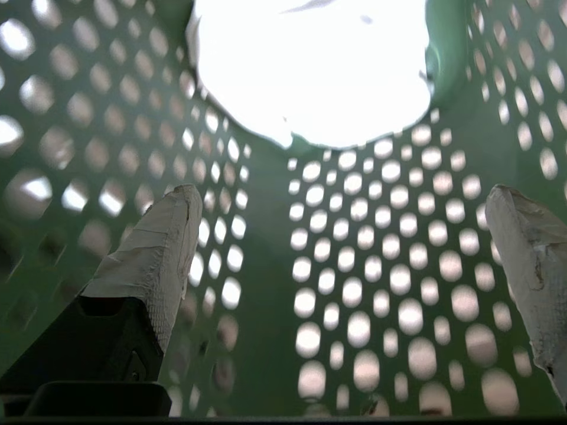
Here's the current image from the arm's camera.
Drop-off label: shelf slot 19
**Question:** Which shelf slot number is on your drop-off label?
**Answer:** Slot 19

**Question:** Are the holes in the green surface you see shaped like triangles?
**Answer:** No, the holes are round or oval.

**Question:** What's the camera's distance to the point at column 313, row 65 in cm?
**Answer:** 31.8

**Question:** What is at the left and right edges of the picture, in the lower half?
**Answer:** Those are my gripper's two fingers, wrapped in whitish tape-like material.

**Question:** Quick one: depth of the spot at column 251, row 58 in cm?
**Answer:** 31.4

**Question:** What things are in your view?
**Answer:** Perforated green surface, bright white area, two gripper fingers

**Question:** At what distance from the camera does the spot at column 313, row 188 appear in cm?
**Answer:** 36.2

